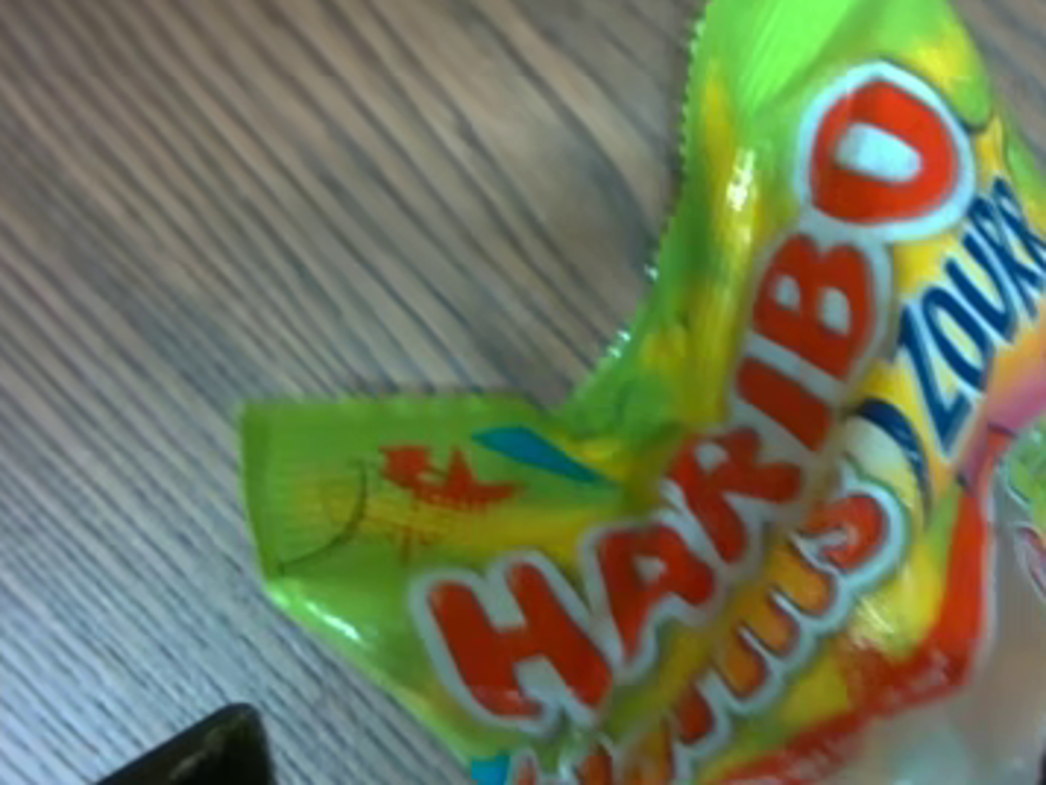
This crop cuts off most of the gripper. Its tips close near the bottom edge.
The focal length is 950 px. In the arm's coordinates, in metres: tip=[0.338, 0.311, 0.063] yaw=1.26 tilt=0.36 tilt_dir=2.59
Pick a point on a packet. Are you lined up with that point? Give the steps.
Packet: at (739, 593)
Spot straight below the gripper: (633, 681)
Gap right in the picture ≈ 0.013 m
Gap up in the picture ≈ 0.011 m
Picture right, in the arm's axes = (cos(yaw), sin(yaw)) = (cos(1.26), sin(1.26)) = (0.306, 0.952)
Picture up, in the arm's axes = (-sin(yaw), cos(yaw)) = (-0.952, 0.306)
Move = gap right · picture right + gap up · picture up = 0.013 · (0.306, 0.952) + 0.011 · (-0.952, 0.306) = (-0.006, 0.016) m
New position = tip + move = (0.338, 0.311) + (-0.006, 0.016) = (0.332, 0.327) m
Distance to move = √((-0.006)² + 0.016²) = 0.017 m
Lined up (within 0.02 m)? 0.017 < 0.02, so yes
